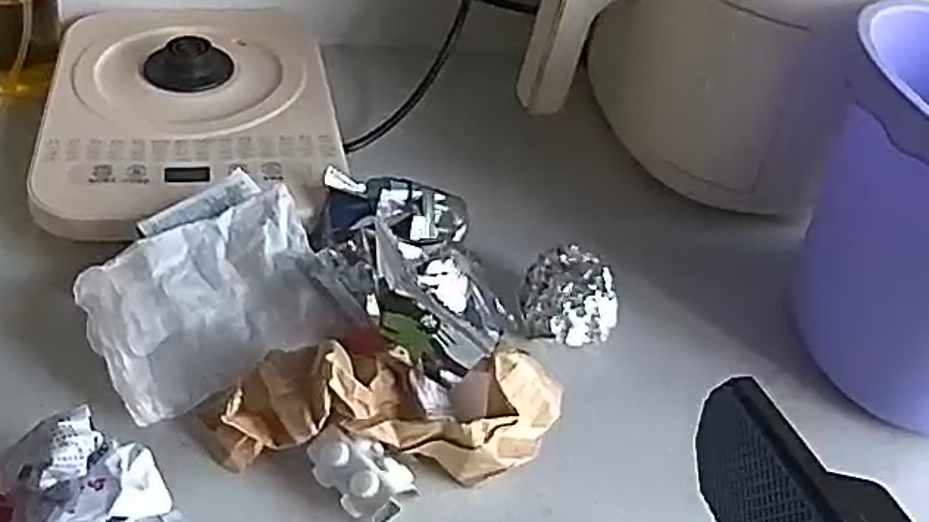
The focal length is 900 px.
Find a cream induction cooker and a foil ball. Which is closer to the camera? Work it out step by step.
Cream induction cooker: pixel (172, 113), depth ≈ 52.1 cm
Foil ball: pixel (566, 296), depth ≈ 40.5 cm
Compare the depths: 40.5 < 52.1
Answer: foil ball
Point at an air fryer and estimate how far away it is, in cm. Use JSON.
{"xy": [773, 6], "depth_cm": 43.6}
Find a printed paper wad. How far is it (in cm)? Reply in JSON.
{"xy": [88, 496], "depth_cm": 28.4}
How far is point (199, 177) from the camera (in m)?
0.472
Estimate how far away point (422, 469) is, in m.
0.359
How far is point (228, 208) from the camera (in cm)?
41.8
